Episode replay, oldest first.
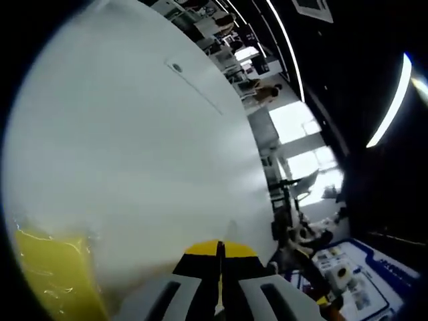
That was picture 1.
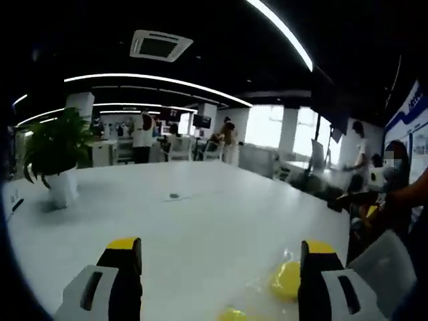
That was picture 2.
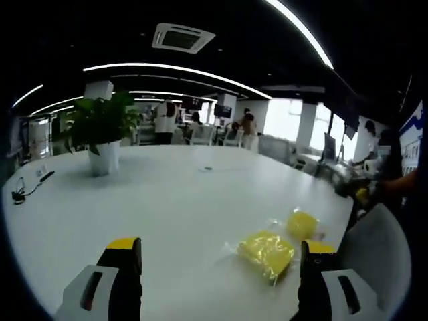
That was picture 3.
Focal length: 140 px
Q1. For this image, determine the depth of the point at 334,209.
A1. Around 0.42 m.

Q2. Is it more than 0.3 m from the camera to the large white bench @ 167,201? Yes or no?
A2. Yes.

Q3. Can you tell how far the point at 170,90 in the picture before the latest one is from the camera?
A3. The point at 170,90 in the picture before the latest one sits about 4.47 m away.

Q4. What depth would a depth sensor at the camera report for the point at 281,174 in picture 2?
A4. Depth: 2.30 m.

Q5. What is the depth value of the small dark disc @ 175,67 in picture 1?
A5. It's about 0.31 m away.

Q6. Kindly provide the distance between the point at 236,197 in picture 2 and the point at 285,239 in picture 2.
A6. That's roughly 0.29 m.

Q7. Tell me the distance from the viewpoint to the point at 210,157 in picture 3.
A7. 0.84 m or so.

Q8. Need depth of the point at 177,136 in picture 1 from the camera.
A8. About 0.25 m.

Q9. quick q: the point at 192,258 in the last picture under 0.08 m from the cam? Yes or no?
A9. No.

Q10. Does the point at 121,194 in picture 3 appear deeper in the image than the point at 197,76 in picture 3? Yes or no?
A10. No.

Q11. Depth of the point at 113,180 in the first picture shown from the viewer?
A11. Somewhere near 0.12 m.

